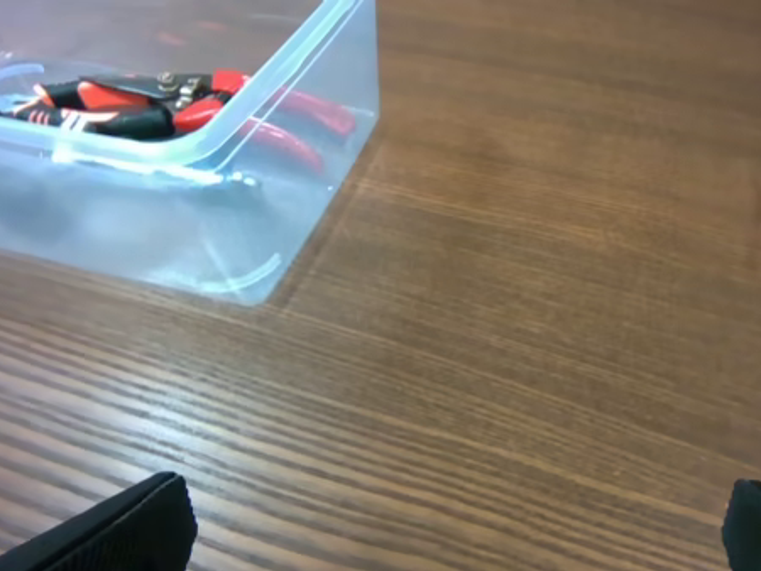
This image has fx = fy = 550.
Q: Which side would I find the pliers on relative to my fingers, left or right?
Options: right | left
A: left
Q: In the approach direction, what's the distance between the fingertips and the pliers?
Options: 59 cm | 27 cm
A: 27 cm
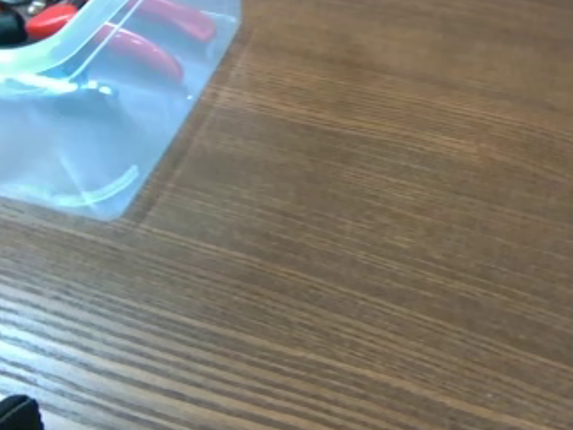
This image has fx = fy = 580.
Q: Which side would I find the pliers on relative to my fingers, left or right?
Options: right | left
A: left
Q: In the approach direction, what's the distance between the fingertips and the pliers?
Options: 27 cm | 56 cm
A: 27 cm
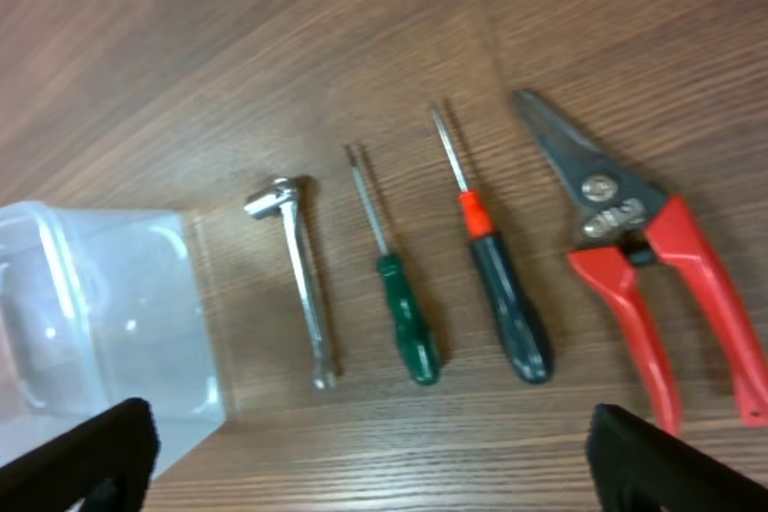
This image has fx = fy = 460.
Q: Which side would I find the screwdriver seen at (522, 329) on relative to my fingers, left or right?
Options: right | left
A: right
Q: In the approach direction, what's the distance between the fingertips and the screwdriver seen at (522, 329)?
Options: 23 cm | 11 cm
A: 11 cm
